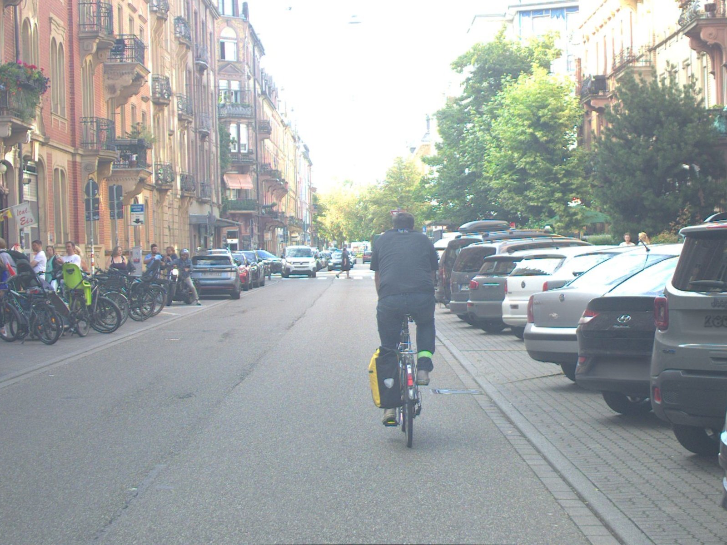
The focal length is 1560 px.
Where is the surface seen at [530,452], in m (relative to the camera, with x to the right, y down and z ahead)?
(1.28, 1.37, 11.93)

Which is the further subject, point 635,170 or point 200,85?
point 200,85

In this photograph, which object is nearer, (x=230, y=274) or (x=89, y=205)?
(x=89, y=205)

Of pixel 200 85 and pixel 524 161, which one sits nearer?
pixel 524 161

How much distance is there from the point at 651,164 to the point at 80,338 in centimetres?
2350

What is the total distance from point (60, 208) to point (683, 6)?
26.4 m

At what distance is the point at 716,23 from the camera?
4785 centimetres

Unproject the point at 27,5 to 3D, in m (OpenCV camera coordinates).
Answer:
(-8.03, -6.35, 37.27)

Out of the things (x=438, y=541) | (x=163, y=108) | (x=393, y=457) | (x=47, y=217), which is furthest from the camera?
(x=163, y=108)

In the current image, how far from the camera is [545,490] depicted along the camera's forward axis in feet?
33.0

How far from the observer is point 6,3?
36.4 m

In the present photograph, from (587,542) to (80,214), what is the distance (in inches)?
1496

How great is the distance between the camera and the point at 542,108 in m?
65.2

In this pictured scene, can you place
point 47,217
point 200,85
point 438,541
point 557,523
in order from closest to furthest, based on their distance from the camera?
point 438,541 < point 557,523 < point 47,217 < point 200,85

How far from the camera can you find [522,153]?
221 ft

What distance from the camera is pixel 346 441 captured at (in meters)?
12.6

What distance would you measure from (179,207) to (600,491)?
57729 mm

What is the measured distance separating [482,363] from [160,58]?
43692mm

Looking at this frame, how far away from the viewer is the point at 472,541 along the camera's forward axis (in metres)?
8.21

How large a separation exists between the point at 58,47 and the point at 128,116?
1151 centimetres

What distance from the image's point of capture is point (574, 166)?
66121 millimetres

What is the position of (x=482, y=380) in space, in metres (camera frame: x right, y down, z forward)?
(1.42, 1.28, 18.59)

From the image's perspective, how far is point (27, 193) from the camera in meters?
38.1
